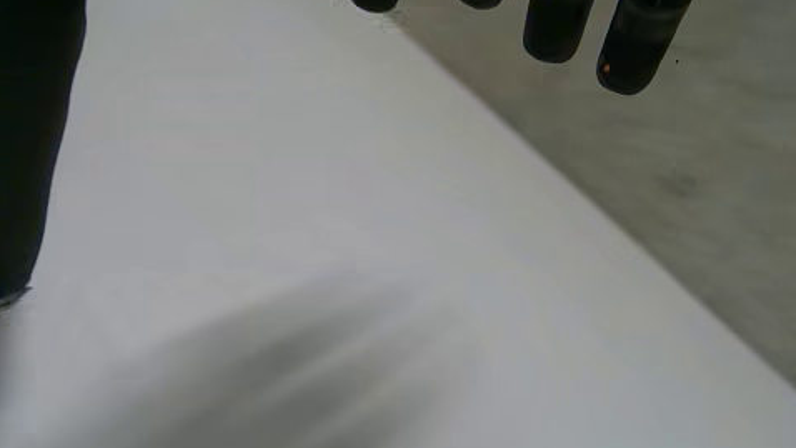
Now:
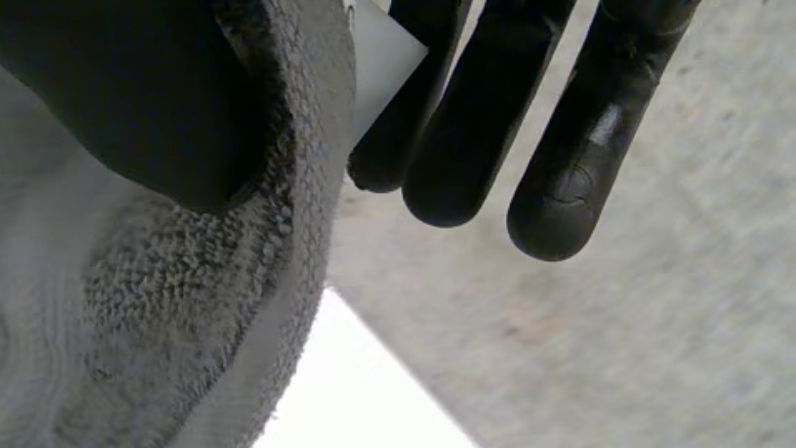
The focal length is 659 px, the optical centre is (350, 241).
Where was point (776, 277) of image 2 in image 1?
out of view
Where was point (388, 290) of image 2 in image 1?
[736, 273]
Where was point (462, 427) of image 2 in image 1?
out of view
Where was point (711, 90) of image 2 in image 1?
out of view
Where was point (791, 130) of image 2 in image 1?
out of view
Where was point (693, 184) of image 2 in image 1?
out of view
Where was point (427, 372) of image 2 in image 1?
[786, 361]
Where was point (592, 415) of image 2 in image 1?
out of view
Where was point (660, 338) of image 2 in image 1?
out of view
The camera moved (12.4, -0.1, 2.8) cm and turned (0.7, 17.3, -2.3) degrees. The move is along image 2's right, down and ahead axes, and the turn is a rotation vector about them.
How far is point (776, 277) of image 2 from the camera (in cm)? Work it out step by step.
Same point in image 1: out of view, so can't triangulate
Depth ≈ 53.9 cm
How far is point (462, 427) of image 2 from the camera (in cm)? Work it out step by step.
Same point in image 1: out of view, so can't triangulate
Depth ≈ 65.8 cm
